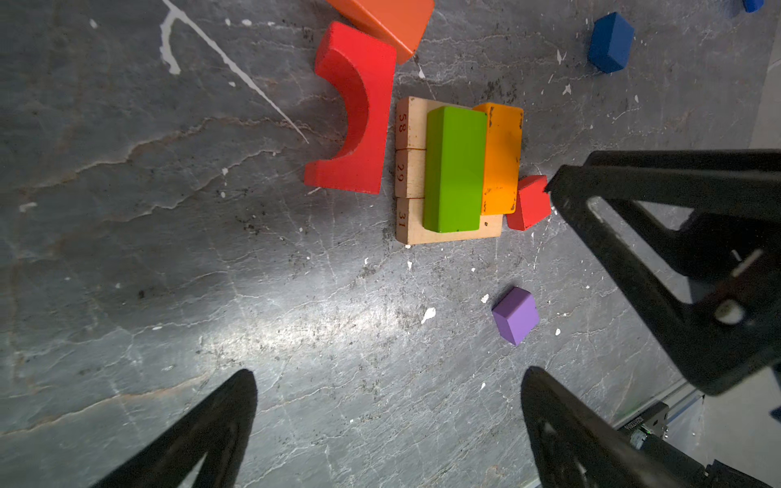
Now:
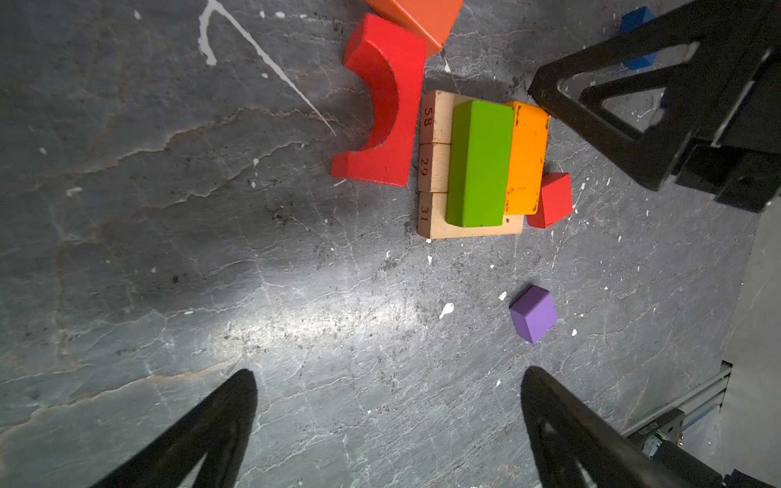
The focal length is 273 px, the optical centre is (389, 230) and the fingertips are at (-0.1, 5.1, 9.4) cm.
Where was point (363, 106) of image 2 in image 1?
[336, 113]
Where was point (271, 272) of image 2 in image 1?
[245, 283]
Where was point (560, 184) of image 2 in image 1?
[538, 186]
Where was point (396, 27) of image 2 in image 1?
[364, 34]
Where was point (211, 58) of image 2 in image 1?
[175, 67]
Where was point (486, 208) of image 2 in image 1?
[462, 213]
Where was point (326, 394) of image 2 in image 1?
[306, 405]
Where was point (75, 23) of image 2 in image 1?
[25, 32]
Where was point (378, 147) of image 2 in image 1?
[349, 155]
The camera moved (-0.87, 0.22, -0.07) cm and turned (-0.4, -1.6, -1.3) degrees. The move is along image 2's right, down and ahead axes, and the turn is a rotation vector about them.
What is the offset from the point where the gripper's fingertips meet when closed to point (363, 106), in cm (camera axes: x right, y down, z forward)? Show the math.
In image 1: (336, 113)
Lens distortion: small
With the camera's turn undone = (336, 113) rotated by (0.4, 1.6, 1.3) degrees = (346, 110)
Disparity in x = 346 − 363 = -17 px
Pixels from centre = 346 − 389 = -43 px
Depth = (focal length × move right − pixels from centre × move ahead) / disparity = (273 × (-0.87) − (-43) × (-0.07)) / (-17) = (-237.51 − 3.01) / (-17) = -240.52 / (-17) = 14.1 cm
Right of the camera ≈ -1.4 cm
Down from the camera ≈ -6.0 cm
Offset = (right, down, depth) − fingertips = (-1.4, -6.0, 14.1) − (-0.1, 5.1, 9.4) = (-1.3, -11.1, 4.7) cm
Between the fingers? no
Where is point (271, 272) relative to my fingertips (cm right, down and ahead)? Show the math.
In image 1: (245, 283)
Lens distortion: small
With the camera's turn undone = (245, 283) rotated by (0.4, 1.6, 1.3) degrees = (254, 277)
Disparity in x = 254 − 271 = -17 px
Pixels from centre = 254 − 389 = -135 px
Depth = (focal length × move right − pixels from centre × move ahead) / disparity = (273 × (-0.87) − (-135) × (-0.07)) / (-17) = (-237.51 − 9.45) / (-17) = -246.96 / (-17) = 14.5 cm
Right of the camera = (x − centre x) × depth / focal length = (271 − 389) × 14.5 / 273 = -6.3 cm
Down from the camera = (y − centre y) × depth / focal length = (272 − 230) × 14.5 / 273 = 2.2 cm
Offset = (right, down, depth) − fingertips = (-6.3, 2.2, 14.5) − (-0.1, 5.1, 9.4) = (-6.2, -2.9, 5.1) cm
Between the fingers? no
